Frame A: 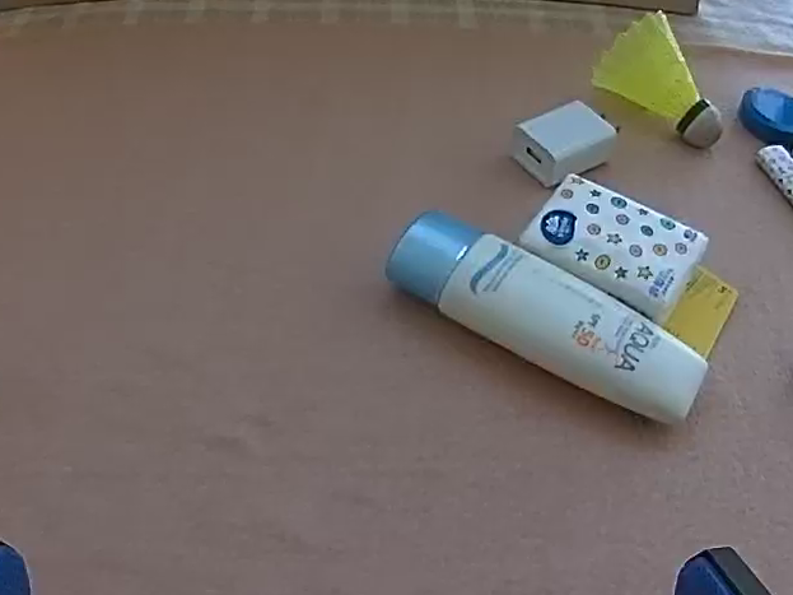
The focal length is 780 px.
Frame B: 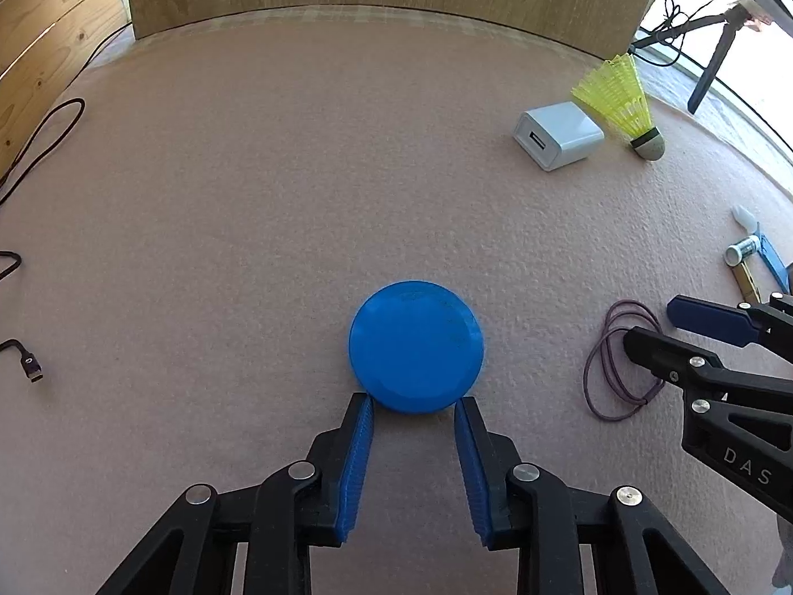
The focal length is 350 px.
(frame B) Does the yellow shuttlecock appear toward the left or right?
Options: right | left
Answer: right
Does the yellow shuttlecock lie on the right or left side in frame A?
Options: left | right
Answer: right
